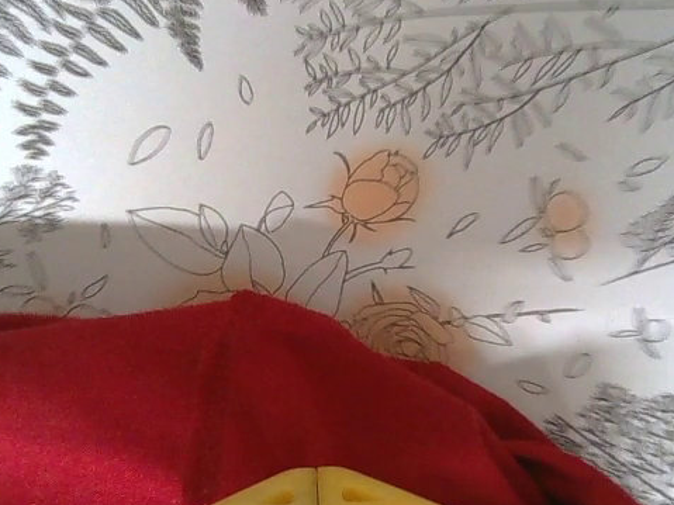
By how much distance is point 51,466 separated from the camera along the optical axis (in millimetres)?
103

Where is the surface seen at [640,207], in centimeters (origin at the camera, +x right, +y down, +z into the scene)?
(7.2, -1.1, 13.5)

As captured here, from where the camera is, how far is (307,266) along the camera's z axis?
0.133 metres

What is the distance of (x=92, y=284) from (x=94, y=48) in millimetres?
56

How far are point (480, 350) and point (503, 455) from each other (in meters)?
0.026

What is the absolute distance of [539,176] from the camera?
13.4 centimetres

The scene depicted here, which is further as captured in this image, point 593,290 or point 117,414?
point 593,290

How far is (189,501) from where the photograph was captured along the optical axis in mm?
104

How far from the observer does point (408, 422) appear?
0.115 m

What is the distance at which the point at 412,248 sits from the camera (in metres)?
0.133

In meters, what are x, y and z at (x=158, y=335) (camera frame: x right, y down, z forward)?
(-0.038, 0.018, 0.115)

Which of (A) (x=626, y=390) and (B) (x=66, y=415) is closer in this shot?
(B) (x=66, y=415)

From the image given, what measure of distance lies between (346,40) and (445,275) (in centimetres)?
6.0

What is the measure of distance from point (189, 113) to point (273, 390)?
68mm

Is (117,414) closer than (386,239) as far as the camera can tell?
Yes

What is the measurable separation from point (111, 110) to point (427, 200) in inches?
3.08

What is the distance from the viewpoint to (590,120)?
0.134 meters

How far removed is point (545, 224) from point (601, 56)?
0.134ft

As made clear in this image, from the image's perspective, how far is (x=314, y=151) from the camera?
13.2 cm

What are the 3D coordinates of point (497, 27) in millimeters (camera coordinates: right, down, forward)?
(37, -52, 133)

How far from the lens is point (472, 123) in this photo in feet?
0.436
